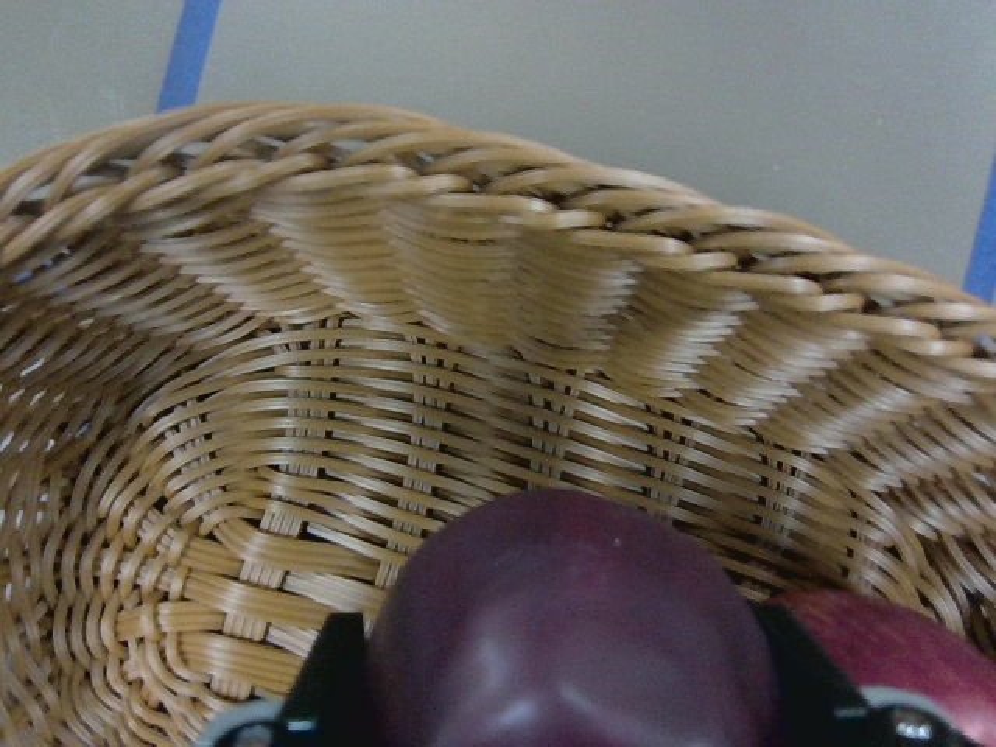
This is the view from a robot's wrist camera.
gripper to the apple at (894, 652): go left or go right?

Going by the photo, right.

